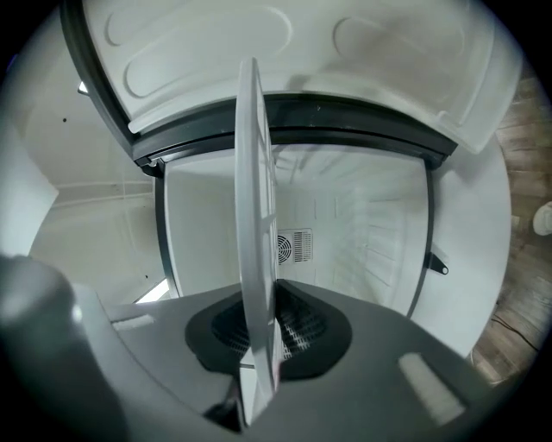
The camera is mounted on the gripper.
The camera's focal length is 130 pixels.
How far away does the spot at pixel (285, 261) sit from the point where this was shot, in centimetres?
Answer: 37.4 cm
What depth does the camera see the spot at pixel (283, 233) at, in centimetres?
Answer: 36.7 cm
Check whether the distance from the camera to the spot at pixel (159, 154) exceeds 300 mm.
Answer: no
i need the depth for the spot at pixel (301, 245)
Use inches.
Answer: 14.6 in
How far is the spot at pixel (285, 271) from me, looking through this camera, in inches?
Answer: 14.8 in
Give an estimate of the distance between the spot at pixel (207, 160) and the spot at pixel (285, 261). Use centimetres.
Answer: 32.4 cm
